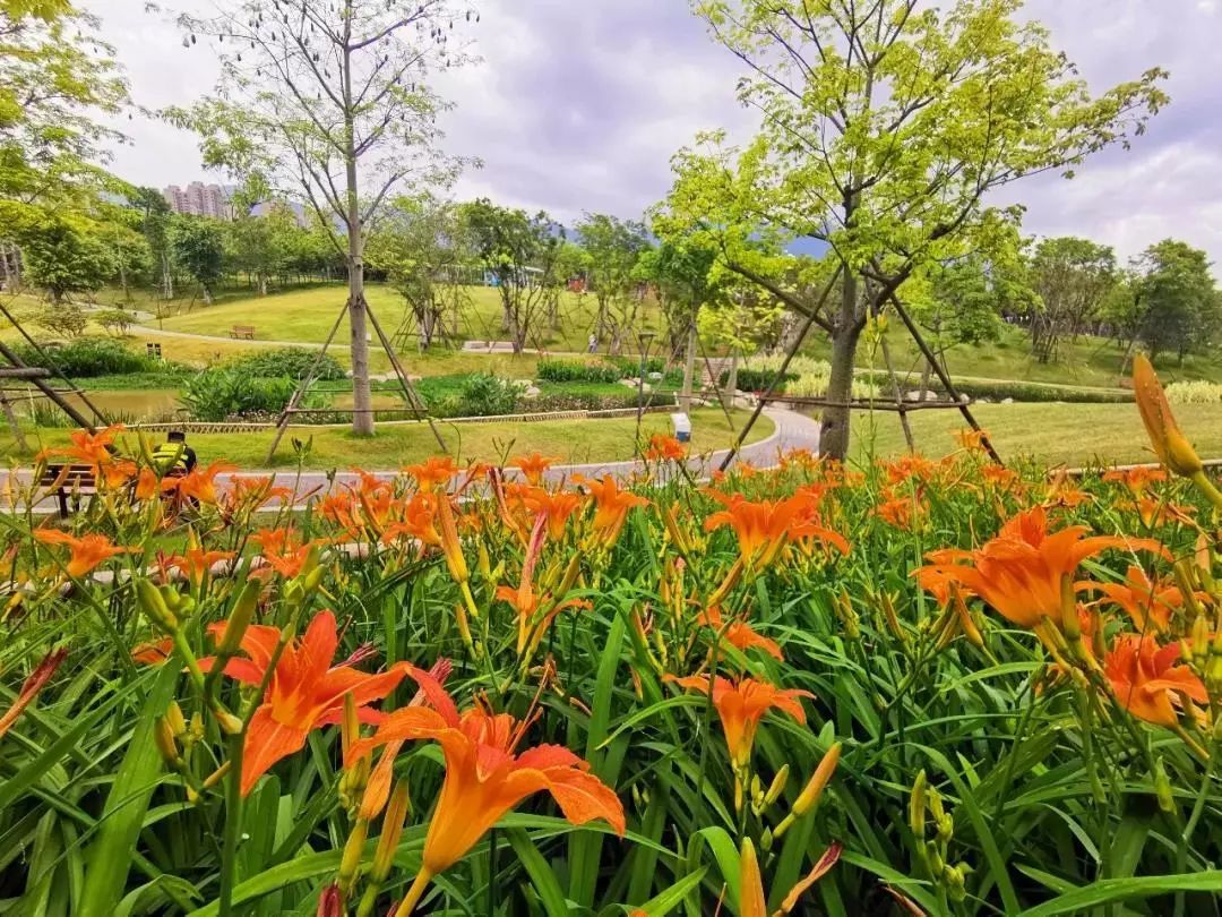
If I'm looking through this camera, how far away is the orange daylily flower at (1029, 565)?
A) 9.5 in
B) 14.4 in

B

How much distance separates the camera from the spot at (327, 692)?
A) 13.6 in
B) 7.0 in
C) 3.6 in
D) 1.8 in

A

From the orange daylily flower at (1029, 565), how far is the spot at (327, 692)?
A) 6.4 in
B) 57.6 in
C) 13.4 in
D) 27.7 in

C

